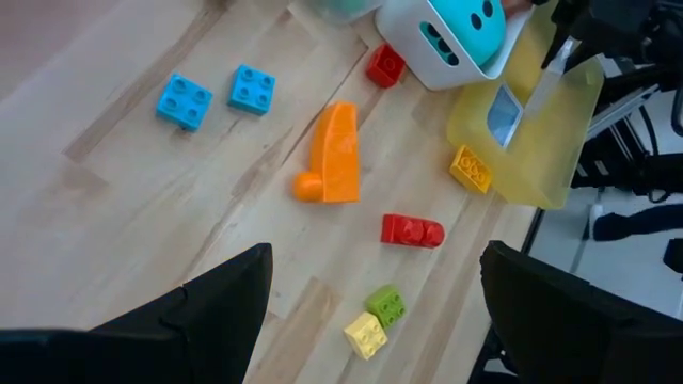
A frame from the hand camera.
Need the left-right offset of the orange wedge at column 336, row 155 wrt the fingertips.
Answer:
Probably 1.8 cm to the left.
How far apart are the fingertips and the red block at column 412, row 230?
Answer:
25.4 cm, roughly.
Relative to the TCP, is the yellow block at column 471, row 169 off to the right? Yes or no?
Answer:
yes
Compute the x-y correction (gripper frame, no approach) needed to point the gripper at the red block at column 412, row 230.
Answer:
To center the red block at column 412, row 230 on the tool axis, the gripper moves 5.9 cm to the right and 10.1 cm down.
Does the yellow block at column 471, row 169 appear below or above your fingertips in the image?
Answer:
In the image, the yellow block at column 471, row 169 is above the fingertips.
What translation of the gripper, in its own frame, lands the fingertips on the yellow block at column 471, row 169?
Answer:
Move the gripper 14.5 cm to the right, 6.0 cm down and 31.7 cm forward.
